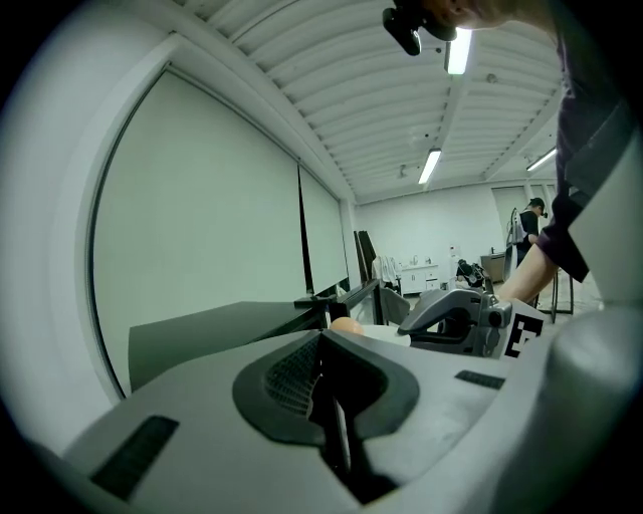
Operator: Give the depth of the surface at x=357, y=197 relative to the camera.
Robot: Looks like 4.09m.
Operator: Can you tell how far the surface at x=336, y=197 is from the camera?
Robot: It's roughly 3.27m from the lens.
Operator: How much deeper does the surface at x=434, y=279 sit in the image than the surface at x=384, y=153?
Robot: Roughly 0.94m farther from the camera.
